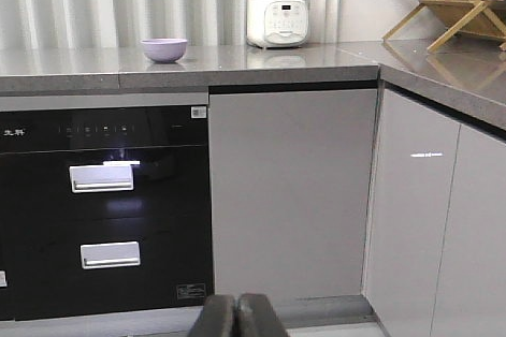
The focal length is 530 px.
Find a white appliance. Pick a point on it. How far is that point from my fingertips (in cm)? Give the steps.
Where the fingertips would meet: at (238, 333), depth ≈ 12.0 cm
White appliance: at (277, 19), depth ≈ 173.7 cm
Ahead = object depth - fingertip depth = 173.7 - 12.0 = 161.7 cm
Right of the fingertips ≈ 12.8 cm
Down from the fingertips ≈ -61.8 cm
Total distance = sqrt(ahead^2 + right^2 + down^2) = sqrt(161.7^2 + 12.8^2 + (-61.8)^2) = 173.6 cm
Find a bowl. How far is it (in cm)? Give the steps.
Position in the image: (160, 50)
Edges: (143, 50), (185, 50)
Apparent size = 185 - 143 = 42 px
Physical size ≈ 11.4 cm
Distance = focal length * physical size / apparent size = 530 * 11.4 / 42 = 143.9 cm
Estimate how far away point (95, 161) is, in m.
1.427
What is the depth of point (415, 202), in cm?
125.6
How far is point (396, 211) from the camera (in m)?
1.370
